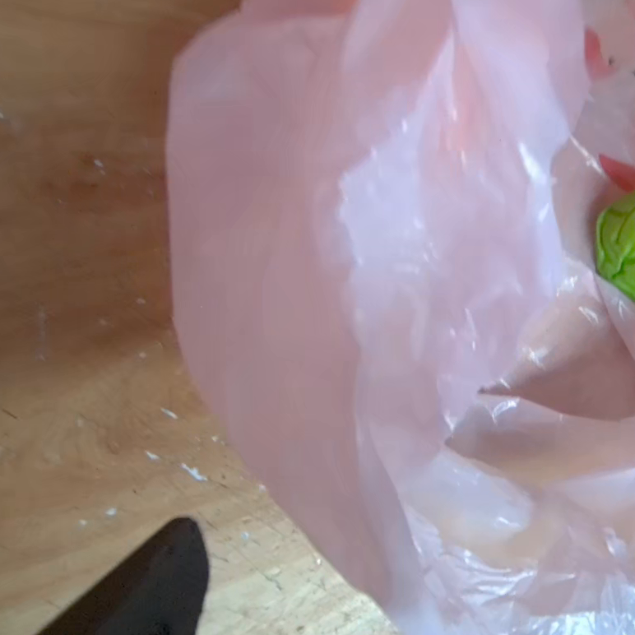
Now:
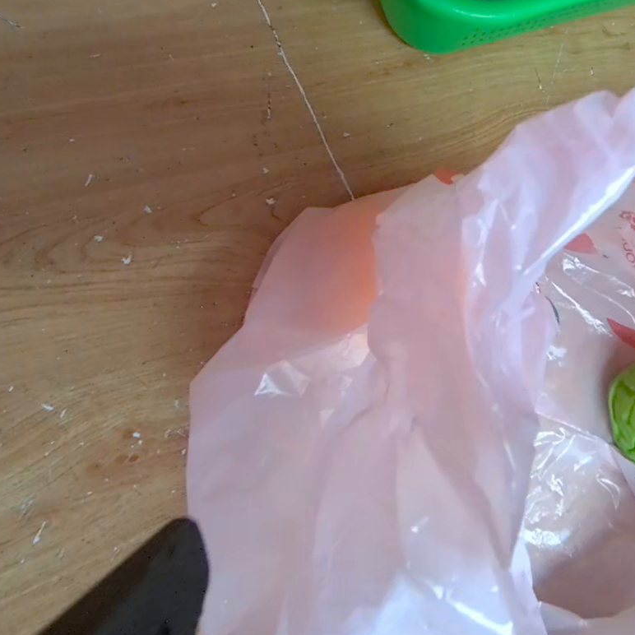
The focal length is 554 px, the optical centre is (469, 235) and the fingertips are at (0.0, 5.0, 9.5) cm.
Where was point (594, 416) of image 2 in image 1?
[580, 243]
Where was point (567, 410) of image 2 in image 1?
[554, 227]
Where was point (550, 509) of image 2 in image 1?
[532, 325]
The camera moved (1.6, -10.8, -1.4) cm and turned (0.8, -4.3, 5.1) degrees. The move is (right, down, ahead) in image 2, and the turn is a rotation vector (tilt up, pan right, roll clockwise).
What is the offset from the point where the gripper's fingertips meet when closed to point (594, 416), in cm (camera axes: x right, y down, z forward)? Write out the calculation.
Match in image 1: (580, 243)
Lens distortion: small
Without the rotation = (580, 243) rotated by (-0.8, 4.3, -5.1) degrees = (625, 239)
Parallax in y = 239 - 416 = -177 px
Pixels from centre = 239 - 235 = 4 px
Depth = (focal length * move down - pixels from centre * move ahead) / parallax = (554 * (-10.8) - 4 * (-1.4)) / (-177) = (-5983.2 - (-5.6)) / (-177) = -5977.6 / (-177) = 33.8 cm
Right of the camera ~ 7.6 cm
Down from the camera ~ 10.3 cm
Offset = (right, down, depth) - fingertips = (7.6, 10.3, 33.8) - (0.0, 5.0, 9.5) = (7.6, 5.3, 24.3) cm
Would the fingertips close on that exact spot? no
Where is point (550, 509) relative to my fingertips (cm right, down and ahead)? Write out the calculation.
Match in image 1: (532, 325)
Lens distortion: small
Without the rotation = (532, 325) rotated by (-0.8, 4.3, -5.1) degrees = (583, 326)
Parallax in y = 326 - 509 = -183 px
Pixels from centre = 326 - 235 = 91 px
Depth = (focal length * move down - pixels from centre * move ahead) / parallax = (554 * (-10.8) - 91 * (-1.4)) / (-183) = (-5983.2 - (-127.4)) / (-183) = -5855.8 / (-183) = 32.0 cm
Right of the camera ~ 4.7 cm
Down from the camera ~ 14.9 cm
Offset = (right, down, depth) - fingertips = (4.7, 14.9, 32.0) - (0.0, 5.0, 9.5) = (4.7, 9.9, 22.5) cm
Would the fingertips close on that exact spot? no
